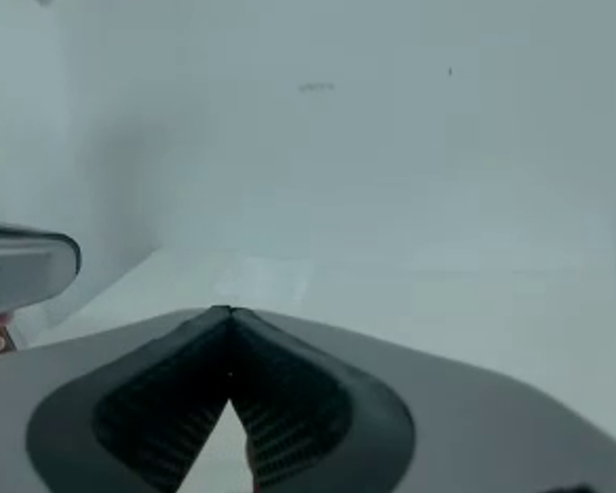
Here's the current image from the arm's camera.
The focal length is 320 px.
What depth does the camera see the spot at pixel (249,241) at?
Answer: 0.545m
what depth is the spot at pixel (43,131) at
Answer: 0.499m
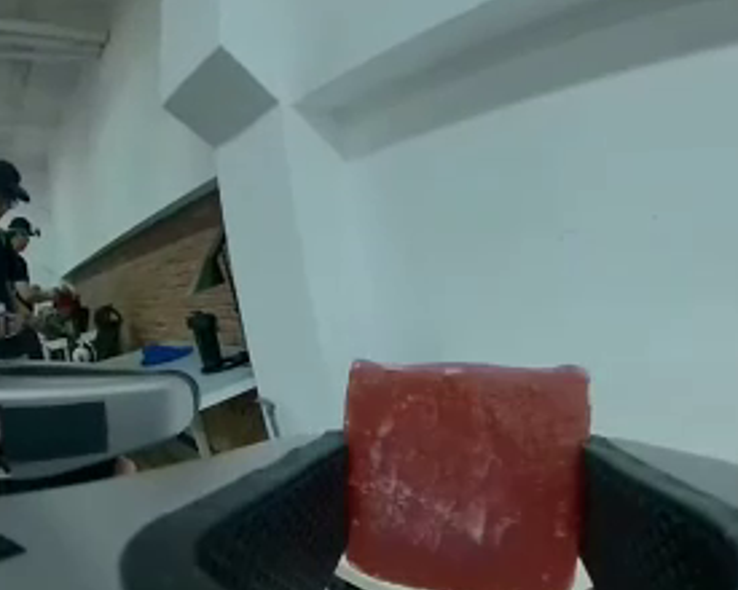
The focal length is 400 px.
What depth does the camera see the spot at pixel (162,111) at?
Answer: 1.702m
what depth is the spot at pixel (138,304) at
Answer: 2.852m
